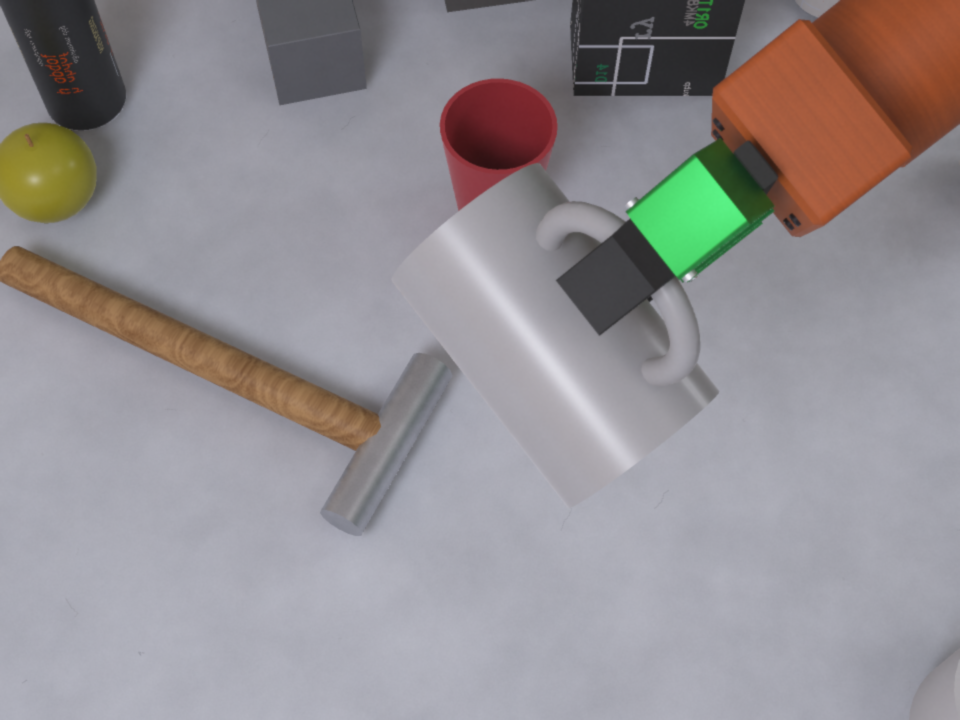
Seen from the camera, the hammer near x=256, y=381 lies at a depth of 785 millimetres.
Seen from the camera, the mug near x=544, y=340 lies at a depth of 452 millimetres.
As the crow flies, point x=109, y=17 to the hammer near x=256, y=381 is 320 millimetres.
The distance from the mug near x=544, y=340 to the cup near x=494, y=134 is 414 millimetres.
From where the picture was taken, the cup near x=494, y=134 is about 844 millimetres away.
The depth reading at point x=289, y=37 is 855 millimetres.
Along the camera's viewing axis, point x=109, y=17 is 939 millimetres out.
